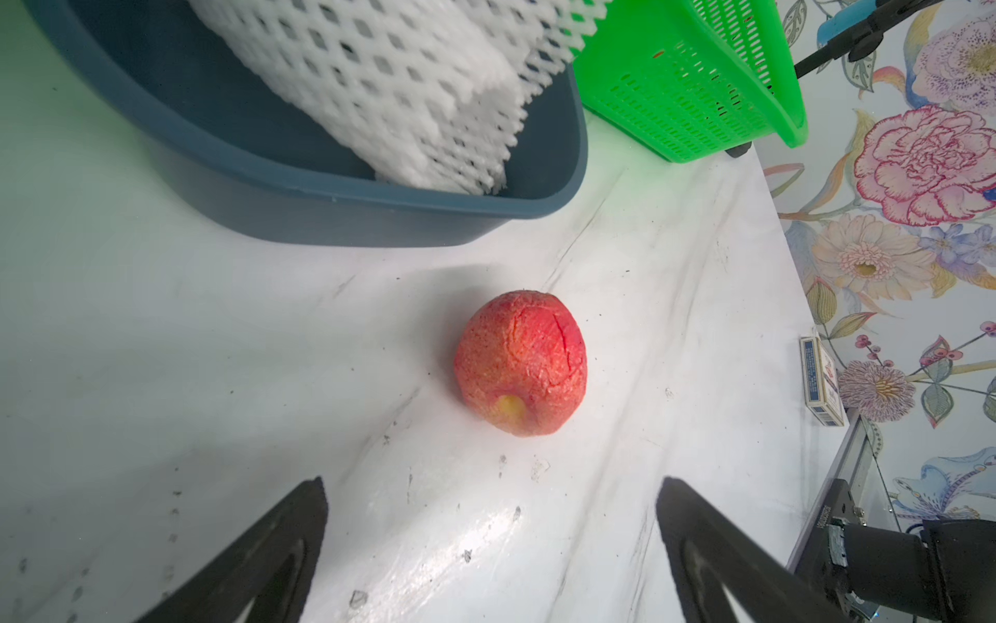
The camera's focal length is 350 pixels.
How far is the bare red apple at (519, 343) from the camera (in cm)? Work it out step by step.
Actual size ~ 5.2 cm
Endpoints: (517, 291), (523, 436)
Size in the image = sqrt((523 - 517)**2 + (436 - 291)**2) = 145 px
Distance from the camera = focal length * actual size / size in the image = 350 * 5.2 / 145 = 12.6 cm
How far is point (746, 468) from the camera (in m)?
0.306
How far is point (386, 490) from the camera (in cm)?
13.6
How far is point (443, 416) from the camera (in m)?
0.155
